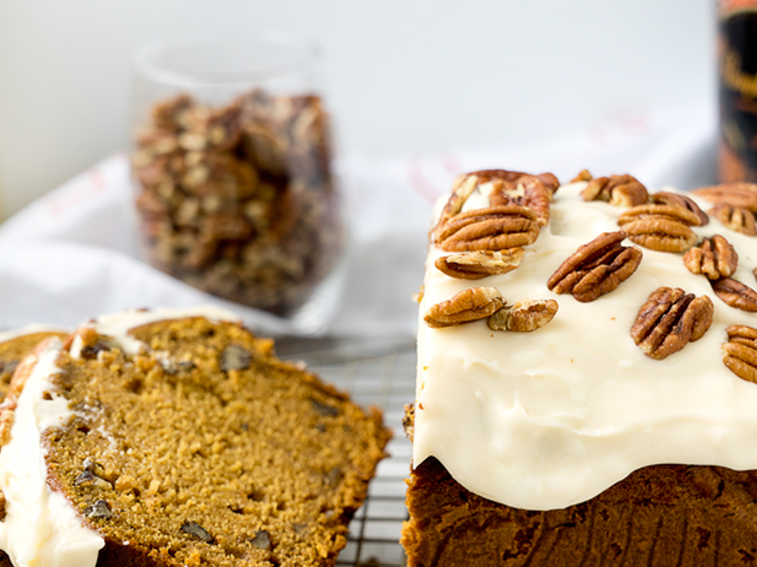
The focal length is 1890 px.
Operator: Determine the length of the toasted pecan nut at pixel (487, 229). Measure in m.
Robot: 0.030m
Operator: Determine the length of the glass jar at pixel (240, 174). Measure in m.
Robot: 0.110m
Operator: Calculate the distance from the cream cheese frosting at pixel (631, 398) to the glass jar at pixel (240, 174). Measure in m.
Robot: 0.224m
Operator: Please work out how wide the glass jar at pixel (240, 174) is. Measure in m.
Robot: 0.074m
